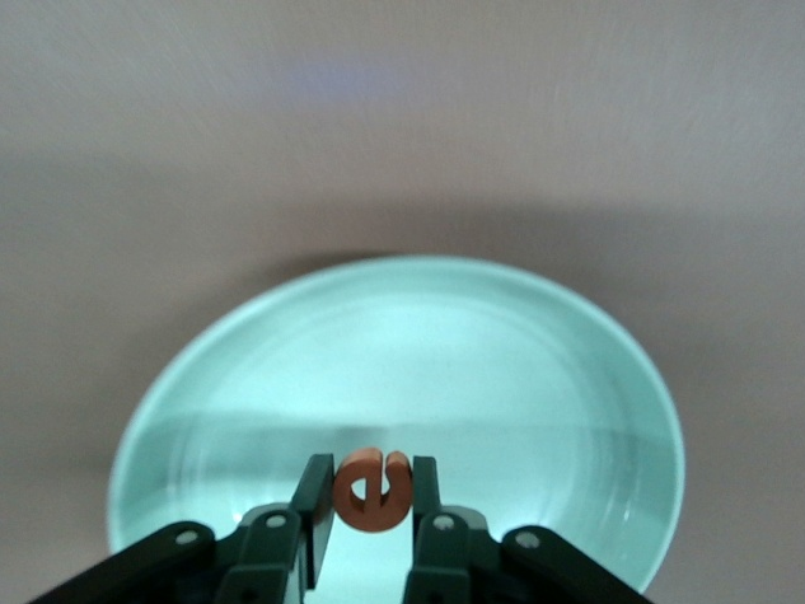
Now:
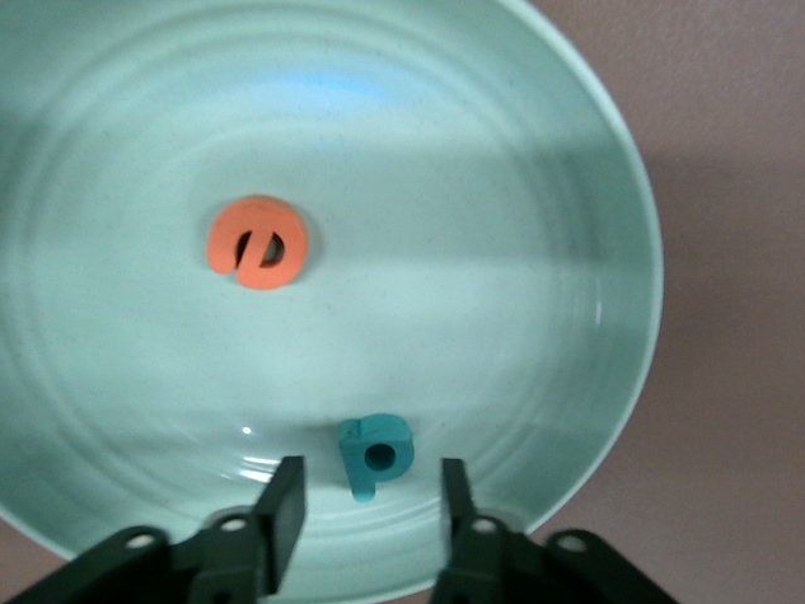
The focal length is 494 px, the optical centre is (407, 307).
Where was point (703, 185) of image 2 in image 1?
[709, 388]
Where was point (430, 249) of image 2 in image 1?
[506, 438]
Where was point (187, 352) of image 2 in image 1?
hidden
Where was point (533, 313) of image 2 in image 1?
[581, 483]
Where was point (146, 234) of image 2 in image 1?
[298, 429]
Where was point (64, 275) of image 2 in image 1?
[233, 458]
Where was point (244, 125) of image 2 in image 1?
[382, 357]
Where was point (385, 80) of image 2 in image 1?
[486, 330]
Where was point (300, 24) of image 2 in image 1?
[432, 299]
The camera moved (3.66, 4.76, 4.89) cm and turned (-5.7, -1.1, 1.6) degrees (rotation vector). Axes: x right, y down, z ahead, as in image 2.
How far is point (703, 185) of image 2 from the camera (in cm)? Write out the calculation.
Same point in image 1: (709, 388)
Lens distortion: small
Corrected for the turn = (709, 388) rotated by (5.7, 1.1, -1.6) degrees = (720, 330)
Disparity in y = 330 - 185 = 145 px
Pixels from centre = 330 - 307 = 23 px
Depth = (focal length * move down - pixels from centre * move ahead) / disparity = (494 * 4.76 - 23 * 4.89) / 145 = (2351.44 - 112.47) / 145 = 2238.97 / 145 = 15.4 cm
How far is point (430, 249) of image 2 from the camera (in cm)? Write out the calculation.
Same point in image 1: (506, 438)
Lens distortion: small
Corrected for the turn = (506, 438) rotated by (5.7, 1.1, -1.6) degrees = (517, 384)
Disparity in y = 384 - 249 = 135 px
Pixels from centre = 384 - 307 = 77 px
Depth = (focal length * move down - pixels from centre * move ahead) / disparity = (494 * 4.76 - 77 * 4.89) / 135 = (2351.44 - 376.53) / 135 = 1974.91 / 135 = 14.6 cm
